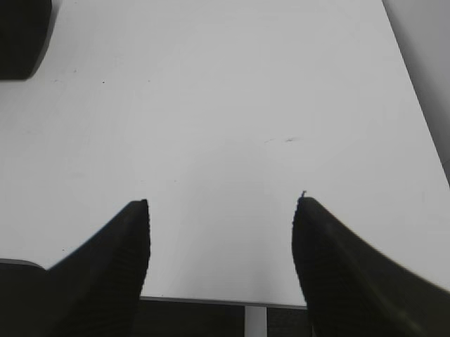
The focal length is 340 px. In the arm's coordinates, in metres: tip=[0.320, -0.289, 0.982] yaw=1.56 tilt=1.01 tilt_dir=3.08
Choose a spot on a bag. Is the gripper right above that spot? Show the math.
Bag: at (22, 34)
Going straight down, the gripper lands at: (203, 312)
Gap right in the picture ≈ -0.208 m
Gap up in the picture ≈ 0.289 m
Picture right, in the arm's axes = (cos(yaw), sin(yaw)) = (cos(1.56), sin(1.56)) = (0.011, 1.000)
Picture up, in the arm's axes = (-sin(yaw), cos(yaw)) = (-1.000, 0.011)
Move = gap right · picture right + gap up · picture up = -0.208 · (0.011, 1.000) + 0.289 · (-1.000, 0.011) = (-0.291, -0.205) m
Goal = tip + move = (0.320, -0.289) + (-0.291, -0.205) = (0.029, -0.494) m
Distance to move = √((-0.291)² + (-0.205)²) = 0.356 m
Lined up (within 0.02 m)? 0.356 ≥ 0.02, so no
